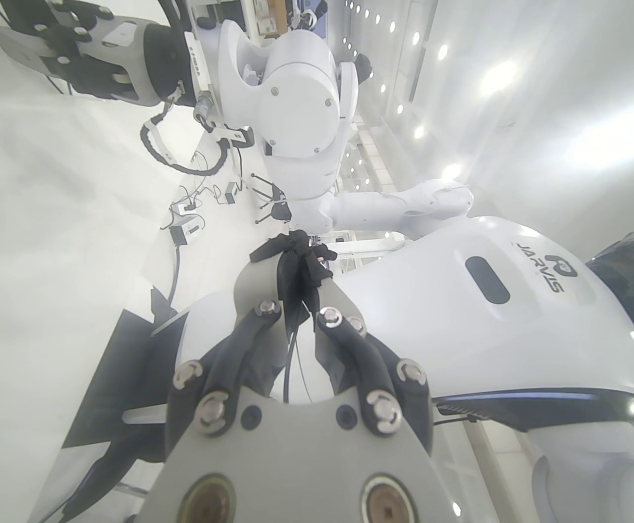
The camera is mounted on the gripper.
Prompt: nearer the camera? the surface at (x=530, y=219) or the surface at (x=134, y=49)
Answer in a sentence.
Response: That's the surface at (x=134, y=49).

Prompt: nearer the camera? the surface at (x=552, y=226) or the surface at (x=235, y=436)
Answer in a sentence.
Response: That's the surface at (x=235, y=436).

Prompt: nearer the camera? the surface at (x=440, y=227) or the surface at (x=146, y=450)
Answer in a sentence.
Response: That's the surface at (x=440, y=227).

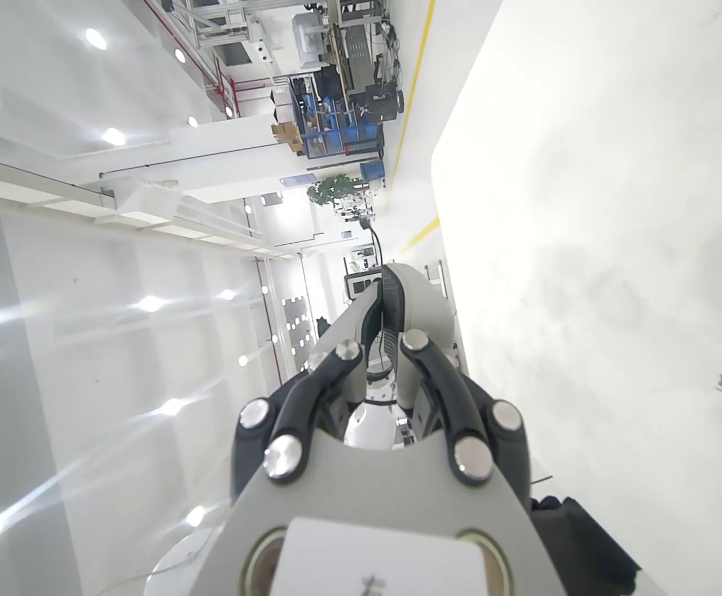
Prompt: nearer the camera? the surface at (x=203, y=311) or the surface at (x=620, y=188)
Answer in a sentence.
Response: That's the surface at (x=620, y=188).

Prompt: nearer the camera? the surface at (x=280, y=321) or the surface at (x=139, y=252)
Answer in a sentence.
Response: That's the surface at (x=139, y=252).

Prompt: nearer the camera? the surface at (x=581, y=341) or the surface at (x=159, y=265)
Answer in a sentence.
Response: That's the surface at (x=581, y=341).

